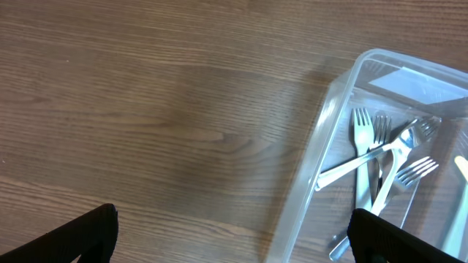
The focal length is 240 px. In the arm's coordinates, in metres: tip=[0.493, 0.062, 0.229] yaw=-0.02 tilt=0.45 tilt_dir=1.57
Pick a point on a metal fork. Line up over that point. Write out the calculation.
Metal fork: pixel (408, 176)
Going straight down, the gripper lands at: (235, 156)
Gap right in the image: about 0.239 m
Gap up in the image: about -0.024 m
Image right, in the arm's axes = (cos(yaw), sin(yaw)) = (cos(-0.02), sin(-0.02)) = (1.000, -0.020)
Image up, in the arm's axes = (-sin(yaw), cos(yaw)) = (0.020, 1.000)
Move = gap right * image right + gap up * image up = 0.239 * (1.000, -0.020) + (-0.024) * (0.020, 1.000) = (0.239, -0.029) m
New position = tip + move = (0.493, 0.062) + (0.239, -0.029) = (0.732, 0.033) m
Length of the move = sqrt(0.239^2 + (-0.029)^2) = 0.241 m
Already lined up (within 0.02 m)? 0.241 >= 0.02, so no
